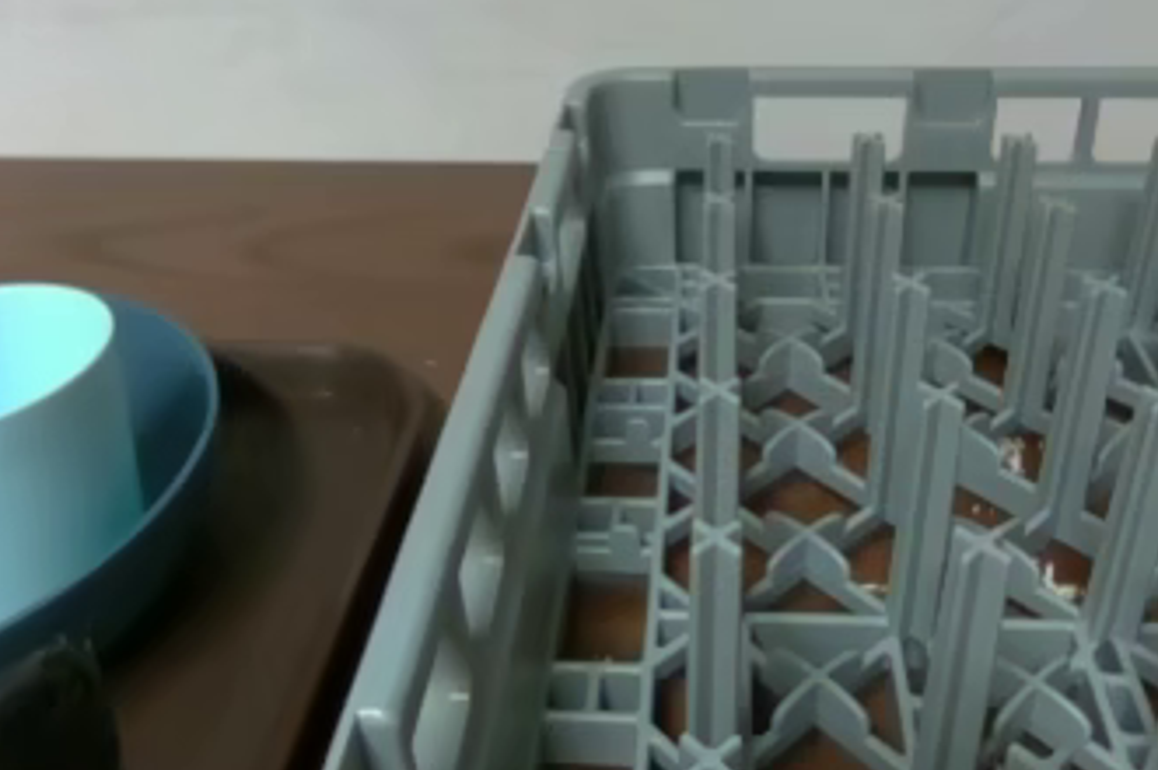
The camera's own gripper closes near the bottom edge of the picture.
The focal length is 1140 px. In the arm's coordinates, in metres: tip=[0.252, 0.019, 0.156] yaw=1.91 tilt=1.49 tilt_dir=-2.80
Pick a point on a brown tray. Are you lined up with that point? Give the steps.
Brown tray: pixel (229, 673)
Where the gripper would land if it went straight down: below the picture
Offset right in the picture: about -0.126 m
Offset up in the picture: about 0.164 m
Picture right, in the arm's axes = (cos(yaw), sin(yaw)) = (cos(1.91), sin(1.91)) = (-0.333, 0.943)
Picture up, in the arm's axes = (-sin(yaw), cos(yaw)) = (-0.943, -0.333)
Move = offset right * picture right + offset up * picture up = -0.126 * (-0.333, 0.943) + 0.164 * (-0.943, -0.333) = (-0.113, -0.173) m
New position = tip + move = (0.252, 0.019) + (-0.113, -0.173) = (0.139, -0.154) m
Length of the move = sqrt((-0.113)^2 + (-0.173)^2) = 0.207 m
Lined up (within 0.02 m)? 0.207 >= 0.02, so no
